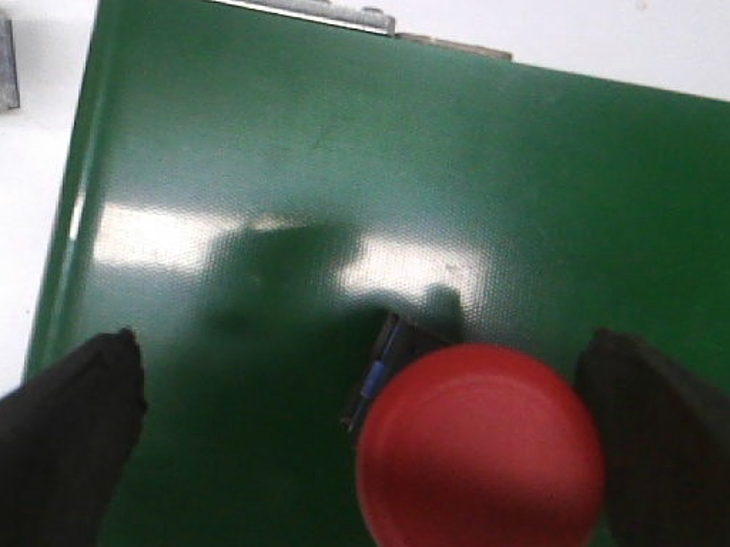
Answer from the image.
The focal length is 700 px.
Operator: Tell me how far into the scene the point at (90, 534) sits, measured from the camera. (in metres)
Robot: 0.096 metres
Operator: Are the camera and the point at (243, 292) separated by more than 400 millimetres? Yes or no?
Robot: no
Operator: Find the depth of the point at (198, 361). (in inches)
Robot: 7.1 inches
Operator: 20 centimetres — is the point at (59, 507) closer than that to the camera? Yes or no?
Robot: yes
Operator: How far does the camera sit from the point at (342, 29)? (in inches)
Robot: 7.1 inches
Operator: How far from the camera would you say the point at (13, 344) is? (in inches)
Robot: 9.5 inches
